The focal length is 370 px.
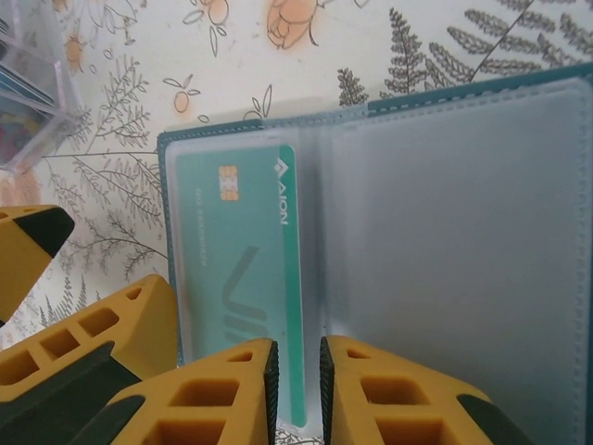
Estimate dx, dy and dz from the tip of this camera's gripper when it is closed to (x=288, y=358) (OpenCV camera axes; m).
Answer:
(-0.003, 0.009, 0.021)

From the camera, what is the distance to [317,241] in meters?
0.110

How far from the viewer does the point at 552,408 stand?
0.080 m

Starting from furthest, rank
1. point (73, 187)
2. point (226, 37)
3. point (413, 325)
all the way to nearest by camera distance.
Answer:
1. point (73, 187)
2. point (226, 37)
3. point (413, 325)

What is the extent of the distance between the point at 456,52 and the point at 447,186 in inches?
1.27

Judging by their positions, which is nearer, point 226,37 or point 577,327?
point 577,327

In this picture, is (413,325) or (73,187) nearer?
(413,325)

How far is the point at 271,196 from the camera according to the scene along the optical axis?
10.8 cm

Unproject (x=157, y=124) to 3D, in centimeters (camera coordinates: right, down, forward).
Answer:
(-6.0, -4.2, 15.6)

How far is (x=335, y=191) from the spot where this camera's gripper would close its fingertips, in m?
0.045

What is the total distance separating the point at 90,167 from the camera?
0.642 feet

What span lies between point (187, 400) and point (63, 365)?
53mm

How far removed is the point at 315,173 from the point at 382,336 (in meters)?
0.050

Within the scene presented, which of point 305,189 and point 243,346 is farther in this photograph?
point 305,189

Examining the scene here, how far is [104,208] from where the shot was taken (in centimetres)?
19.4

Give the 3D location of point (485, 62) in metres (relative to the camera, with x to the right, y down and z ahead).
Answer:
(0.043, -0.037, 0.083)

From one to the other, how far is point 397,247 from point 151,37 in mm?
131

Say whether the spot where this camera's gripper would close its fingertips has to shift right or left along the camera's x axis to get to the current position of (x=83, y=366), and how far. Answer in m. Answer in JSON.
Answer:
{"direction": "left", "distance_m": 0.059}

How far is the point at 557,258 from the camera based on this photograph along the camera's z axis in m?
0.075

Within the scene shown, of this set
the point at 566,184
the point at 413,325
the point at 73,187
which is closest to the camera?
the point at 566,184

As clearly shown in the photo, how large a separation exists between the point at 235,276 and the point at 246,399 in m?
0.063

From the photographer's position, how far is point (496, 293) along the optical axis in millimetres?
83

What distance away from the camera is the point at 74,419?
0.320ft

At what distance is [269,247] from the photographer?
112 mm

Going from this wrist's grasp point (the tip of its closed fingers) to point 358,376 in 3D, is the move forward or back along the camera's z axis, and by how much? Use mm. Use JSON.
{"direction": "back", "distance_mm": 24}

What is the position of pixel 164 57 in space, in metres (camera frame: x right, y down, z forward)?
(-0.054, -0.066, 0.147)

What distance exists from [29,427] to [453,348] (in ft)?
0.348
